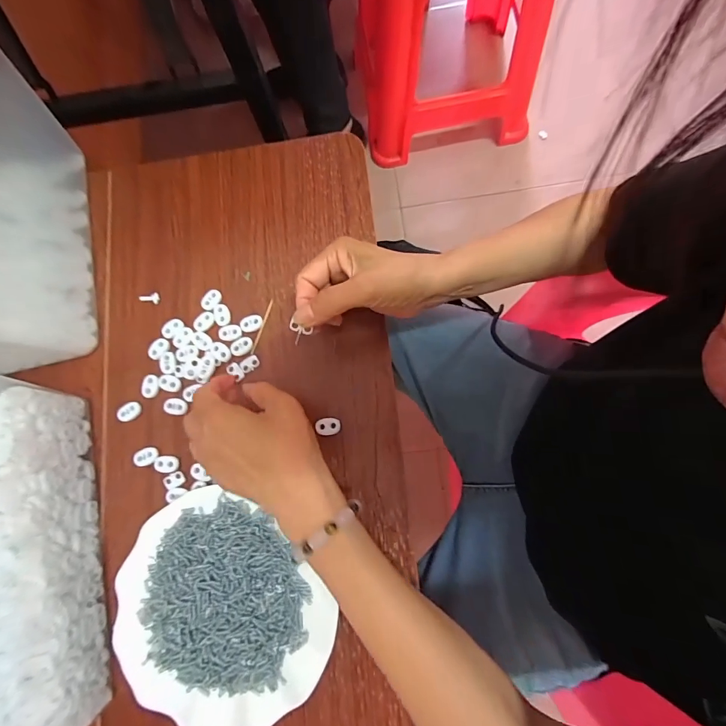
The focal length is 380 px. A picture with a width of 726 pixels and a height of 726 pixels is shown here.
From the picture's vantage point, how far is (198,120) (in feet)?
1.721

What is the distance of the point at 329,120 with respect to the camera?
0.882 metres

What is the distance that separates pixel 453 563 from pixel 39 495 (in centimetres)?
39.9

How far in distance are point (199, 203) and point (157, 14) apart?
200 millimetres

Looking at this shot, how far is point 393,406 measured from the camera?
36.9 centimetres

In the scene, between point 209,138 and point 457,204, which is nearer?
point 209,138

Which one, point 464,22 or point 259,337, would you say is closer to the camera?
point 259,337

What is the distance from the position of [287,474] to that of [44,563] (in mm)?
215

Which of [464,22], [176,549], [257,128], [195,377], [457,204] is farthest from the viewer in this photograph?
[464,22]

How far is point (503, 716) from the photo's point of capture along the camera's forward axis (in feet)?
0.728

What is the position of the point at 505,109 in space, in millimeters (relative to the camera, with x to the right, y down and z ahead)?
(324, -577, 876)

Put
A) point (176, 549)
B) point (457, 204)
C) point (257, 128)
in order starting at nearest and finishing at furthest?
point (176, 549) → point (257, 128) → point (457, 204)

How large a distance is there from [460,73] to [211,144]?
0.899m

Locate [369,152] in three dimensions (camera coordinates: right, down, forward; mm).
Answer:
(17, -530, 970)

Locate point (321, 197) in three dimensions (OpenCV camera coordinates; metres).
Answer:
(-0.044, -0.176, 0.408)

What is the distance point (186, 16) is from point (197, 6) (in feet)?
0.055

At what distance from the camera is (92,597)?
0.334 meters

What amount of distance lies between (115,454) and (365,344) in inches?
10.45

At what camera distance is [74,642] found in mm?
308

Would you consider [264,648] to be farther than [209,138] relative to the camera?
No

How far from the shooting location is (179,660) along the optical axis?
0.308 m

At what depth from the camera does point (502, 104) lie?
0.857 metres

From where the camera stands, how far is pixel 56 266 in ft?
1.349
